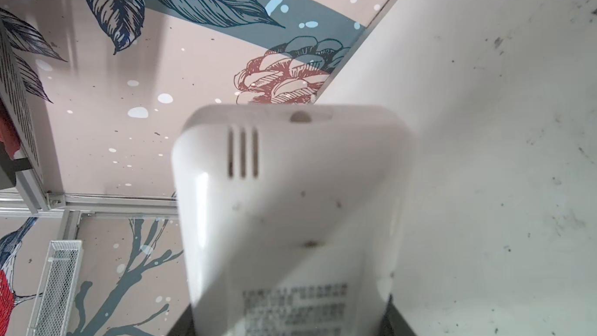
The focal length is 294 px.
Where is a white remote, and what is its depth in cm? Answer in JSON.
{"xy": [289, 205], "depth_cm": 6.1}
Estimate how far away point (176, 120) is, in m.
0.52
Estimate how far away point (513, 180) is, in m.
0.20
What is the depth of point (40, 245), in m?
0.65
